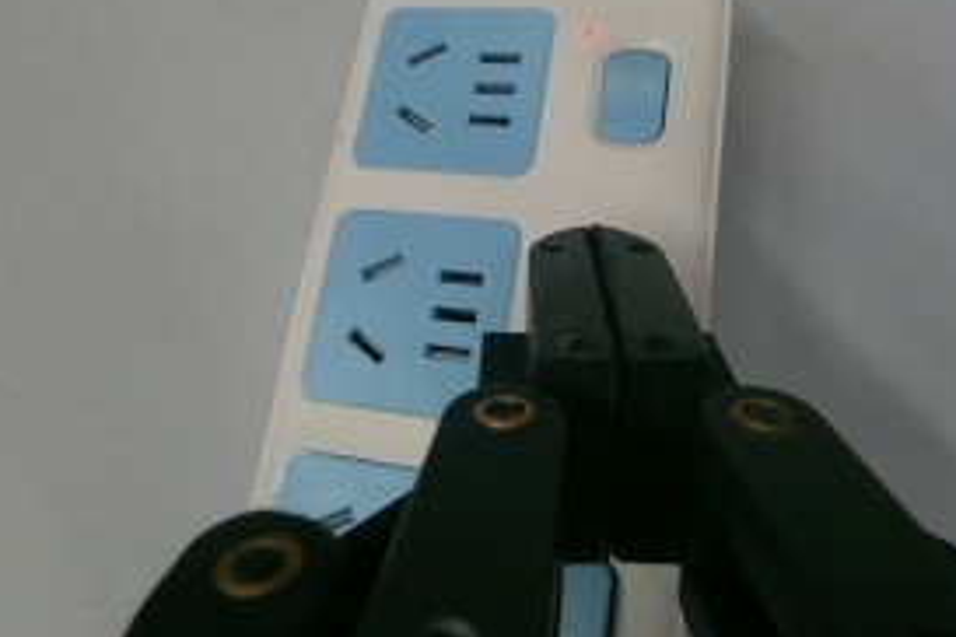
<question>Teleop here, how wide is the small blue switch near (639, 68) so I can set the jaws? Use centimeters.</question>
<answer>About 1.1 cm across.</answer>
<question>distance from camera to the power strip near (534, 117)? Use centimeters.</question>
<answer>I'd estimate 13.4 cm.</answer>
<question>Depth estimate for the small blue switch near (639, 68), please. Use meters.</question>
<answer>The depth is 0.133 m.</answer>
